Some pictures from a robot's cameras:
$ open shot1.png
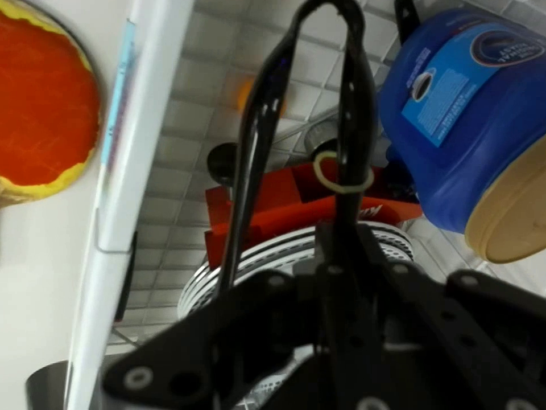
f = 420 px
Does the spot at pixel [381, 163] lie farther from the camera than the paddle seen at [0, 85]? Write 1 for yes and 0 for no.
1
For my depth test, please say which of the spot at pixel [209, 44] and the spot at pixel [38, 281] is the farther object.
My answer is the spot at pixel [38, 281].
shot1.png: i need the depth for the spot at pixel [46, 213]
Depth: 37.2 cm.
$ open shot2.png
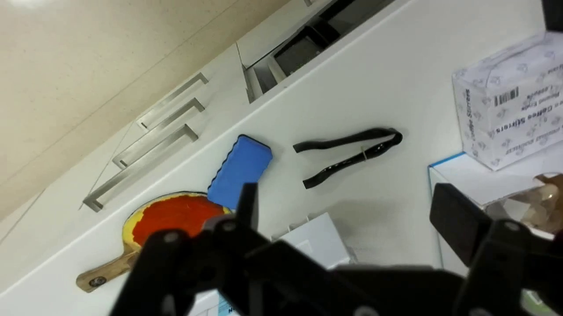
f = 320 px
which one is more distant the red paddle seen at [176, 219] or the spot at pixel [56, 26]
The spot at pixel [56, 26], by depth.
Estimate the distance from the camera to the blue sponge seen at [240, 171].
Roughly 44.6 cm.
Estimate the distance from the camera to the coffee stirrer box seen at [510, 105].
Its depth is about 42.0 cm.
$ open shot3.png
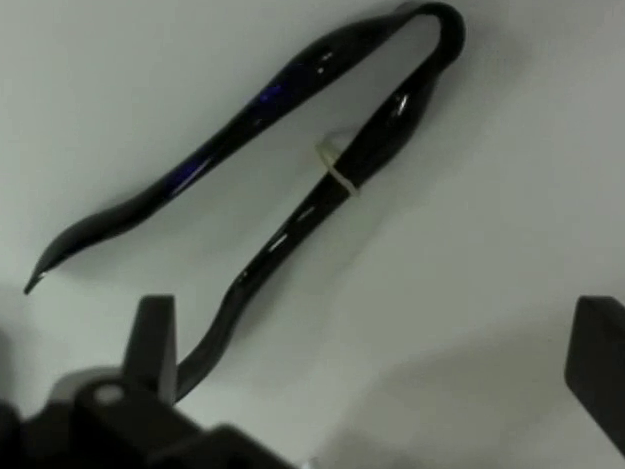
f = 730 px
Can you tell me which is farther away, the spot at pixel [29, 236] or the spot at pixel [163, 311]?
It's the spot at pixel [29, 236].
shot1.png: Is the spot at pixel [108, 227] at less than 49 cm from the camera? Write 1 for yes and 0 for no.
1
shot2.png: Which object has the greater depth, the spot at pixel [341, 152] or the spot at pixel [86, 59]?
It's the spot at pixel [86, 59].
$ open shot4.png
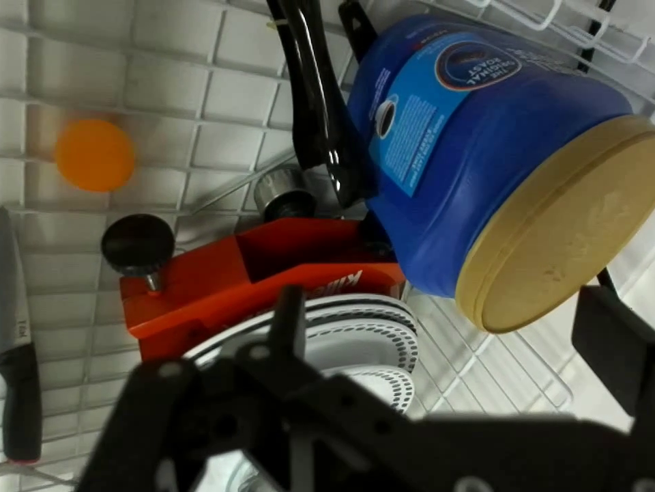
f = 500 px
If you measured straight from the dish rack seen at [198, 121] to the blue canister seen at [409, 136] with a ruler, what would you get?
The distance is about 12.7 cm.
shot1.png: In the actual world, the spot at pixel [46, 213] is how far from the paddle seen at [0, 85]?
About 12.7 cm.
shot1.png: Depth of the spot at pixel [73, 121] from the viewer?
Roughly 31.7 cm from the viewpoint.
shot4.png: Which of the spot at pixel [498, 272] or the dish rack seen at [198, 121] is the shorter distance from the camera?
Going with the spot at pixel [498, 272].
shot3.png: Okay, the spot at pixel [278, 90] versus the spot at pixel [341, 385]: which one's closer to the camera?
The nearer one is the spot at pixel [278, 90].
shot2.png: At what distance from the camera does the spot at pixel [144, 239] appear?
Approximately 48.7 cm.
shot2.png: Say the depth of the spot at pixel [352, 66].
It's roughly 42.3 cm from the lens.
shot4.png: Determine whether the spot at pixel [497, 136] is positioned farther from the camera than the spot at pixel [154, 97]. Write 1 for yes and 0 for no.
0
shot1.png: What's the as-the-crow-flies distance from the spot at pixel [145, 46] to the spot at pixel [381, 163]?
approx 26.5 cm
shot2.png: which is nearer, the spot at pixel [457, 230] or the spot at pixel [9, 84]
The spot at pixel [457, 230] is closest.
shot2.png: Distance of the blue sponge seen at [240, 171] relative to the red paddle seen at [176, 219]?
It's about 12.9 cm.
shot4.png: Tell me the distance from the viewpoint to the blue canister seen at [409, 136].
Looks like 26.5 cm.
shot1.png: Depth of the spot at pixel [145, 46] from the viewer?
The camera is 17.3 cm from the spot at pixel [145, 46].
